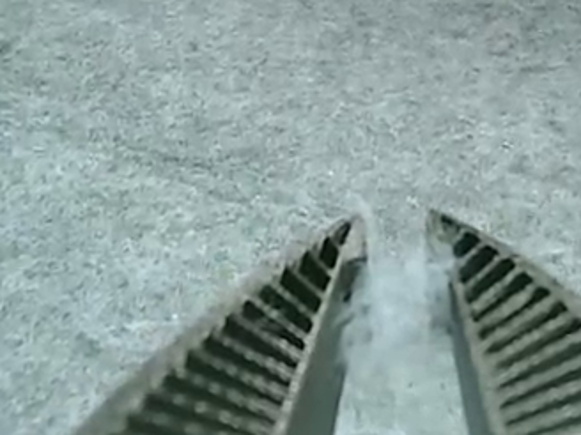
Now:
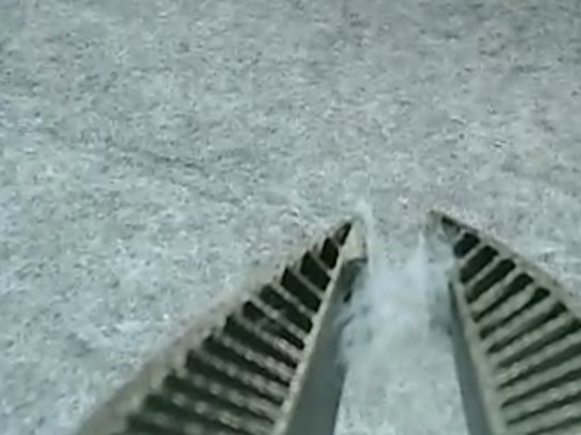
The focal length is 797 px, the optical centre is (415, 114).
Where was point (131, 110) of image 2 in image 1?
[140, 109]
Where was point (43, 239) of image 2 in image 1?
[52, 238]
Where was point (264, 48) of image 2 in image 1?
[273, 48]
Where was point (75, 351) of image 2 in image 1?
[84, 350]
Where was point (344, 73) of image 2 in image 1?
[353, 72]
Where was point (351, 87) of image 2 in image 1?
[360, 87]
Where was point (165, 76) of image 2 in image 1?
[173, 76]
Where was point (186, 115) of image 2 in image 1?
[195, 115]
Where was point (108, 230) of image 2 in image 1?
[117, 229]
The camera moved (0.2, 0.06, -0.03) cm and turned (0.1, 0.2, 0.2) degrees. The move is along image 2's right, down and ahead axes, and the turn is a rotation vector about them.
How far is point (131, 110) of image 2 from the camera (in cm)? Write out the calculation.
Match in image 1: (140, 109)
Lens distortion: small
Without the rotation = (140, 109) rotated by (-0.1, -0.2, -0.2) degrees = (137, 111)
Shift in x = 137 - 131 = 6 px, too small to triangulate
Depth: about 26.1 cm
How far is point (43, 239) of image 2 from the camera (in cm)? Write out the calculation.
Match in image 1: (52, 238)
Lens distortion: small
Without the rotation = (52, 238) rotated by (-0.1, -0.2, -0.2) degrees = (49, 241)
Shift in x = 49 - 43 = 6 px, too small to triangulate
Depth: about 22.6 cm
